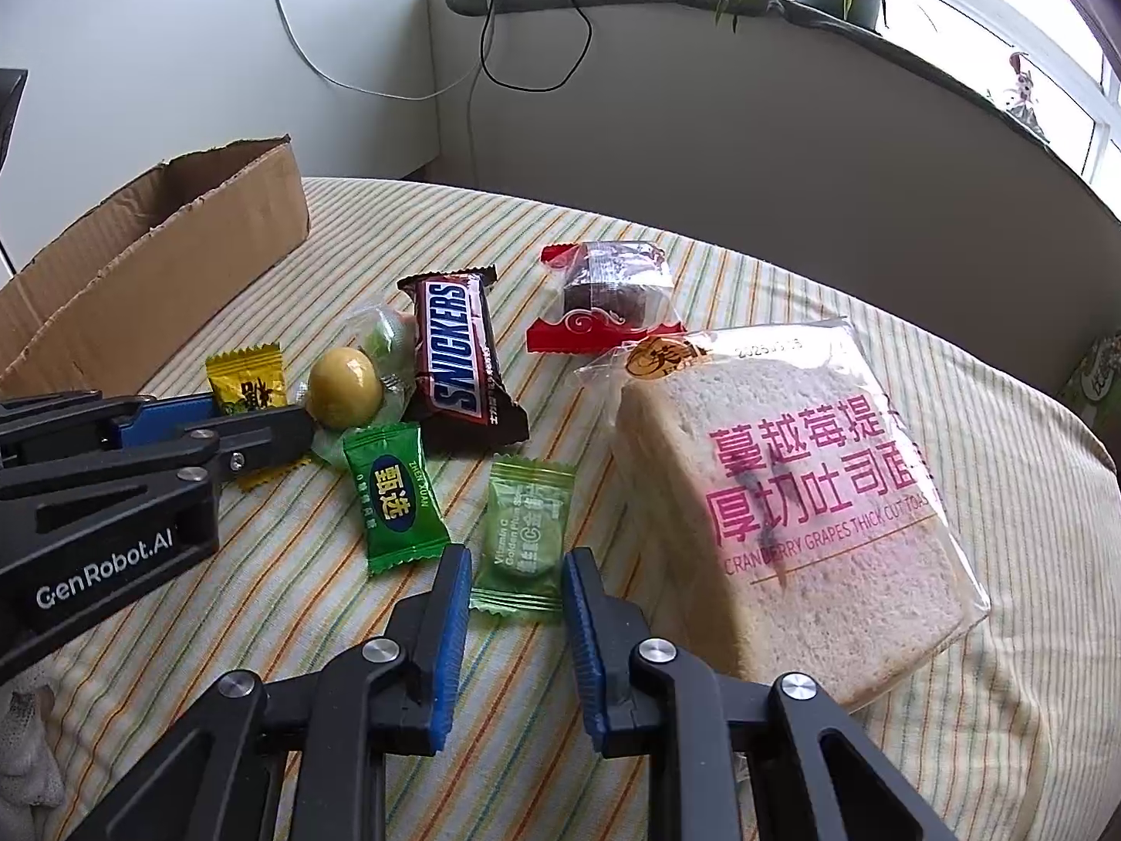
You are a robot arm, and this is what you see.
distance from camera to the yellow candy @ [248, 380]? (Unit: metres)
about 0.133 m
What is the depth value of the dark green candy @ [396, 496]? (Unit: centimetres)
about 13.2 cm
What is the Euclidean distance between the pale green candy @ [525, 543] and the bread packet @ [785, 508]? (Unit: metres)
about 0.067 m
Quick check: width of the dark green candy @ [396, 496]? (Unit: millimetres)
about 21 mm
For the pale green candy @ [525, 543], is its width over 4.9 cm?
no
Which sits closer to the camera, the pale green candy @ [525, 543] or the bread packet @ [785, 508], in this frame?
the bread packet
